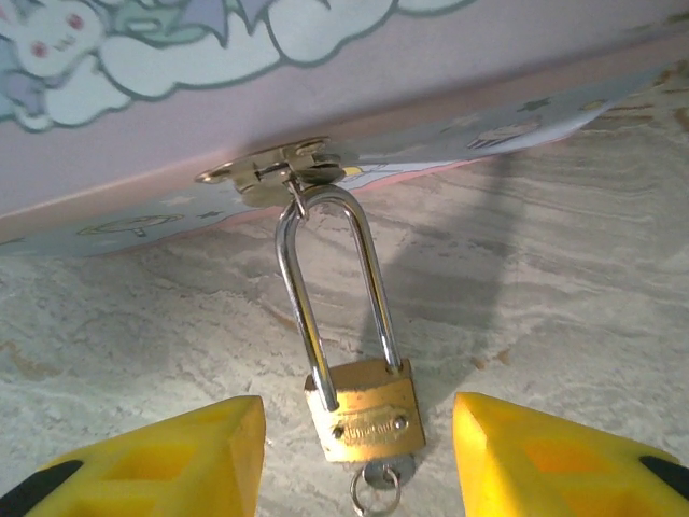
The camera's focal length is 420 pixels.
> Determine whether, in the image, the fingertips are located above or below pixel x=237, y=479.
In the image, the fingertips are above pixel x=237, y=479.
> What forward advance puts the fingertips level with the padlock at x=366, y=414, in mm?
Something like 16 mm.
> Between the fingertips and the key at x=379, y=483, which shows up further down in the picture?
The key at x=379, y=483 is further down in the picture.
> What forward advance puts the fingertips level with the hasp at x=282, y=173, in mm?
Something like 10 mm.
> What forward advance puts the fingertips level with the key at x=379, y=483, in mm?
Something like 19 mm.
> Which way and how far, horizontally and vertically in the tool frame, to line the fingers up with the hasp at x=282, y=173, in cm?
It's 1.4 cm left and 5.2 cm up.
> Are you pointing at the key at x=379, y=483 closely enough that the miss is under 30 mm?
no
